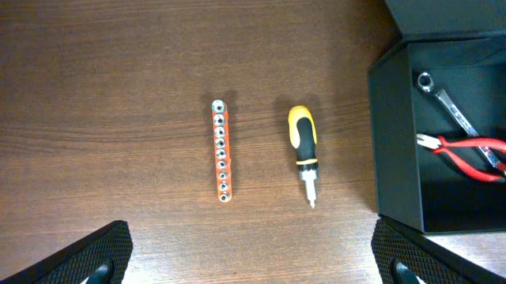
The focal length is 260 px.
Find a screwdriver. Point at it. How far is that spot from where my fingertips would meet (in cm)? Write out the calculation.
Where the fingertips would meet: pixel (251, 233), depth ≈ 9.5 cm
Screwdriver: pixel (301, 123), depth ≈ 28.6 cm
Ahead = object depth - fingertip depth = 28.6 - 9.5 = 19.1 cm
Right of the fingertips ≈ 5.4 cm
Down from the fingertips ≈ -5.5 cm
Straight-line distance = sqrt(ahead^2 + right^2 + down^2) = sqrt(19.1^2 + 5.4^2 + (-5.5)^2) = 20.6 cm
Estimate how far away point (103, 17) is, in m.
0.334
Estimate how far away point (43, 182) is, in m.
0.322
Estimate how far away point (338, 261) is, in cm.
30.6
